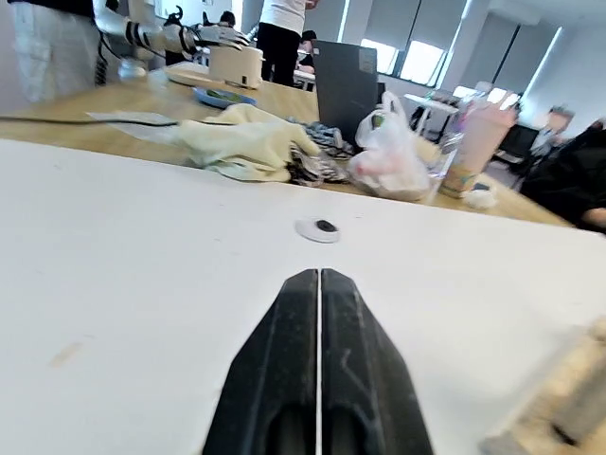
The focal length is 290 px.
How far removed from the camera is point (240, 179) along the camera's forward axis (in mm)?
402

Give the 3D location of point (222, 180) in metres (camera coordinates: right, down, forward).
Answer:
(-0.121, -0.093, 0.388)

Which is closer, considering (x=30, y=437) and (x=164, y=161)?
(x=30, y=437)

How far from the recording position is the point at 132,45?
88.0 centimetres

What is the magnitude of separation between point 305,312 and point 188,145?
40.7cm

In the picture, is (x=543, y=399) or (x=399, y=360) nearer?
(x=399, y=360)

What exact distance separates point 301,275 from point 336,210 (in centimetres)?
30.6

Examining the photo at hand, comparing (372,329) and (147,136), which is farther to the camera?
(147,136)

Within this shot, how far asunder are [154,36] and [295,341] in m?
1.15

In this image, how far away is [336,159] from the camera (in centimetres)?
59.7

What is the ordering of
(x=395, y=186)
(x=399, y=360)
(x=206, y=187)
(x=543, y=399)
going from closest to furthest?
(x=399, y=360) → (x=543, y=399) → (x=206, y=187) → (x=395, y=186)

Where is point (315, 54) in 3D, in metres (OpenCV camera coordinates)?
(0.010, -0.498, 0.733)

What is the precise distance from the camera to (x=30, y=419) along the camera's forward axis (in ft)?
0.44

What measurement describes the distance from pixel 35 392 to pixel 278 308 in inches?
6.43

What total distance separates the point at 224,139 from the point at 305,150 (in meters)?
0.13

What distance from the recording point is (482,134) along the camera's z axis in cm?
56.8

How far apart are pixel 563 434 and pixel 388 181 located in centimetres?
40.8

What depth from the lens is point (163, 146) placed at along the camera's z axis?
454 mm

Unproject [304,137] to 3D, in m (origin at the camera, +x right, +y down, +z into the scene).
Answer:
(-0.011, -0.173, 0.444)

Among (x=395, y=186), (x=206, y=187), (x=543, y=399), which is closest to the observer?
(x=543, y=399)

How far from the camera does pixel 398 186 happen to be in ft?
1.65

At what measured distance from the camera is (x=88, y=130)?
446mm

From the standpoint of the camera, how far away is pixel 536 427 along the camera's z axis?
169mm
